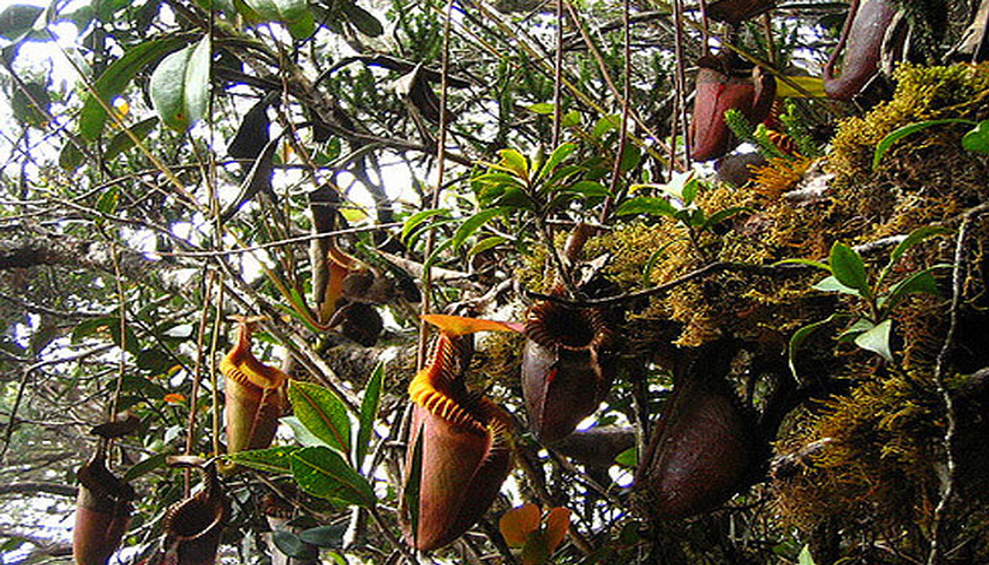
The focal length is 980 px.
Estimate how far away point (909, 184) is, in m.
0.734
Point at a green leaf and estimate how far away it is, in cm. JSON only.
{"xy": [119, 82], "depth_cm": 107.7}
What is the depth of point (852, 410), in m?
0.727
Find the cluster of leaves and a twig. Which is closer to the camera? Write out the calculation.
Cluster of leaves: at (868, 294), depth ≈ 65.6 cm
Twig: at (674, 284), depth ≈ 75.9 cm
Comparison: 65.6 < 75.9
Closer to the camera: cluster of leaves
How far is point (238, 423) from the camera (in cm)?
106.1
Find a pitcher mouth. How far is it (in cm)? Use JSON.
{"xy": [565, 326], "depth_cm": 82.2}
